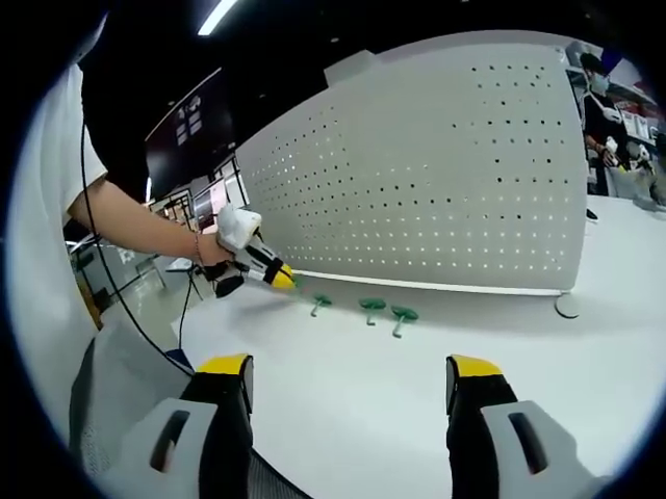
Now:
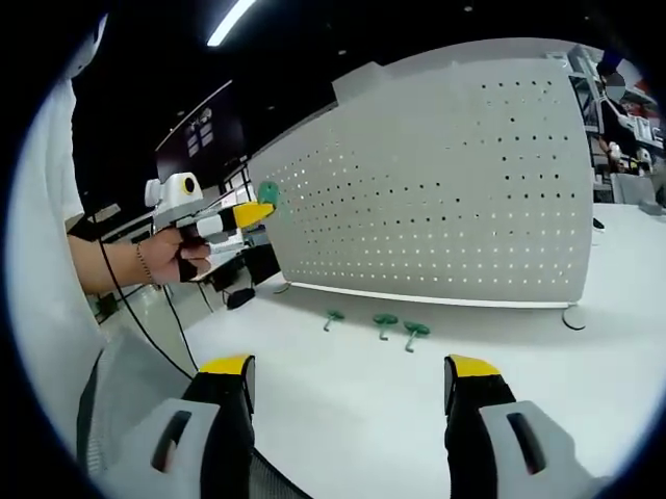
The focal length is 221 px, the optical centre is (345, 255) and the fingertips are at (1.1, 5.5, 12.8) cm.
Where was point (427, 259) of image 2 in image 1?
[415, 243]
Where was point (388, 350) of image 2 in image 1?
[377, 336]
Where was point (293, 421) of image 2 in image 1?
[284, 410]
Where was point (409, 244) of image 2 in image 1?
[397, 228]
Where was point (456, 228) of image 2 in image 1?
[445, 211]
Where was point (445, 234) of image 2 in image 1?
[434, 217]
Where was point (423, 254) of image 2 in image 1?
[411, 237]
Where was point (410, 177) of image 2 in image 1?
[399, 159]
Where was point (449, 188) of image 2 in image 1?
[438, 172]
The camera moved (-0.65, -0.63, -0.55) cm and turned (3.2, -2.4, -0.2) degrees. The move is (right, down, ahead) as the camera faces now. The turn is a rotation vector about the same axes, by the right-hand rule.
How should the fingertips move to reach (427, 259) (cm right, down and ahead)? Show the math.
Same point in image 1: (415, 243)
Lens distortion: small
Corrected for the turn = (415, 243) rotated by (-3.2, 2.4, 0.2) degrees = (425, 256)
Parallax in y = 256 - 259 = -3 px, too small to triangulate
Depth by eye ≈ 34.6 cm
Right of the camera ≈ 13.4 cm
Down from the camera ≈ 0.7 cm
Offset = (right, down, depth) - fingertips = (13.4, 0.7, 34.6) - (1.1, 5.5, 12.8) = (12.3, -4.8, 21.8) cm
Is that point where the fingertips would close? no
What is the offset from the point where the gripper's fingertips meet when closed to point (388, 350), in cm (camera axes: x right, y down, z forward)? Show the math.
Same point in image 1: (377, 336)
Lens distortion: small
Corrected for the turn = (377, 336) rotated by (-3.2, 2.4, 0.2) degrees = (387, 351)
Parallax in x = 387 - 388 = -1 px, too small to triangulate
Depth by eye ≈ 29.5 cm
Right of the camera ≈ 6.3 cm
Down from the camera ≈ 13.9 cm
Offset = (right, down, depth) - fingertips = (6.3, 13.9, 29.5) - (1.1, 5.5, 12.8) = (5.2, 8.4, 16.7) cm
Is that point where the fingertips would close? no
